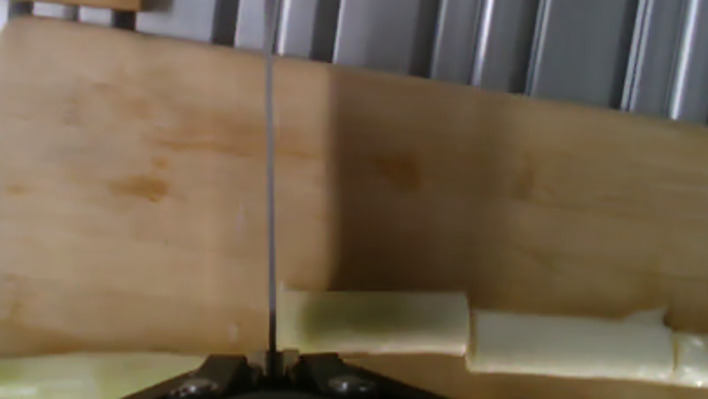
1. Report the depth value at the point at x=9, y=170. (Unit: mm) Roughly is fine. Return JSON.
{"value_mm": 288}
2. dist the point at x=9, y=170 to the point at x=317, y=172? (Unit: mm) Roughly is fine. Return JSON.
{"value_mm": 116}
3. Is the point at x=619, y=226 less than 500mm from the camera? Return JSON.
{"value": true}
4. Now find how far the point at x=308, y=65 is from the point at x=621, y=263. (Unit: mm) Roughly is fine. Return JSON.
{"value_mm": 142}
